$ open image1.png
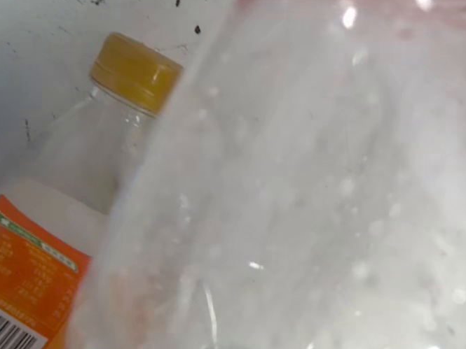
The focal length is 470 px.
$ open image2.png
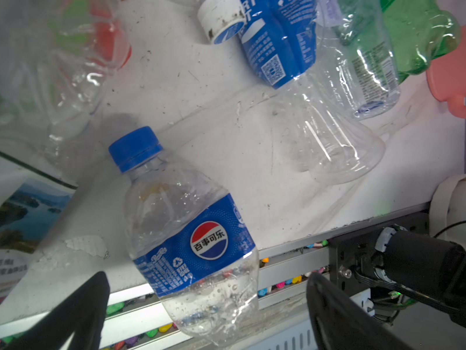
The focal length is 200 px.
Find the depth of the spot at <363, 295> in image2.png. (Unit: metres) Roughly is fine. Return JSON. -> {"answer_m": 0.29}
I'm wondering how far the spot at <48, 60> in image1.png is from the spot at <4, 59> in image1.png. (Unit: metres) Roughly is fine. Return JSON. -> {"answer_m": 0.02}
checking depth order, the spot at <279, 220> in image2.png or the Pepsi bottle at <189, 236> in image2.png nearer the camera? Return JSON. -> {"answer": "Pepsi bottle at <189, 236> in image2.png"}
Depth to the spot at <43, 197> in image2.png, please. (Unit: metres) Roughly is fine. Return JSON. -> {"answer_m": 0.09}
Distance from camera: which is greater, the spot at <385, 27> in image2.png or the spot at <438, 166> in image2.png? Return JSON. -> {"answer": "spot at <438, 166> in image2.png"}
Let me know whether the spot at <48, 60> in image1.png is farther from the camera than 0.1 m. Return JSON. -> {"answer": true}
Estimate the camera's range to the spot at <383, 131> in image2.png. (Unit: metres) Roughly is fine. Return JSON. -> {"answer_m": 0.29}
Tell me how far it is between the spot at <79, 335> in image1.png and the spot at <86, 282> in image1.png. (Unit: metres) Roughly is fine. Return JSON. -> {"answer_m": 0.02}
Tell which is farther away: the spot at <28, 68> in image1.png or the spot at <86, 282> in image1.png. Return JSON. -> {"answer": "spot at <28, 68> in image1.png"}
